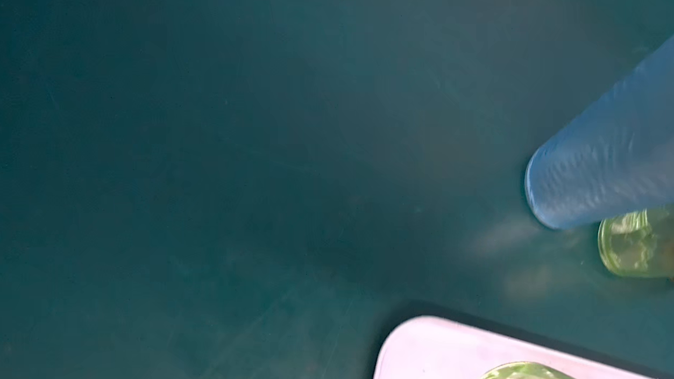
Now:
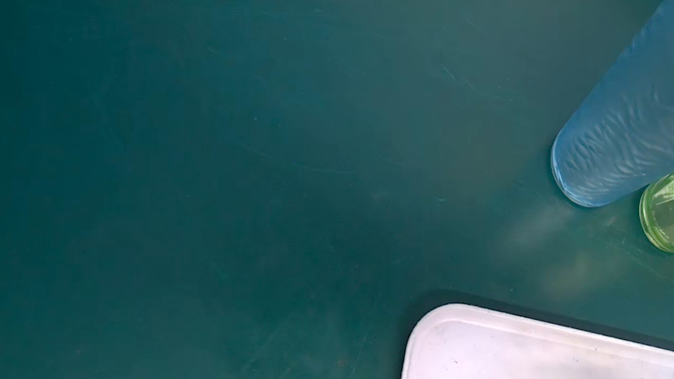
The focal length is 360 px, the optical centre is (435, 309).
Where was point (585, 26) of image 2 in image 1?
[565, 50]
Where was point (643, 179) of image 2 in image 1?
[606, 214]
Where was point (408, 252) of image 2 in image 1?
[383, 260]
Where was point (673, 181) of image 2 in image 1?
[631, 217]
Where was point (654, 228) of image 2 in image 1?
[608, 252]
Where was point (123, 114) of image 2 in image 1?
[66, 78]
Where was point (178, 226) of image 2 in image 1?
[133, 214]
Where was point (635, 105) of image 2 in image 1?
[609, 151]
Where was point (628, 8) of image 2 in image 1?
[604, 38]
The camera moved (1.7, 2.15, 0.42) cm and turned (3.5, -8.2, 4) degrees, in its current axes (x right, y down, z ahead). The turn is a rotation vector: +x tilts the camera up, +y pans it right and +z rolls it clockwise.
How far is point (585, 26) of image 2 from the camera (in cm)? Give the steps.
In image 1: (565, 50)
Lens distortion: small, but non-square pixels can throw off triangulation
Estimated depth ~ 29.9 cm
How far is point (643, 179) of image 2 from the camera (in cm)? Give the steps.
In image 1: (606, 214)
Lens distortion: small, but non-square pixels can throw off triangulation
Estimated depth ~ 23.1 cm
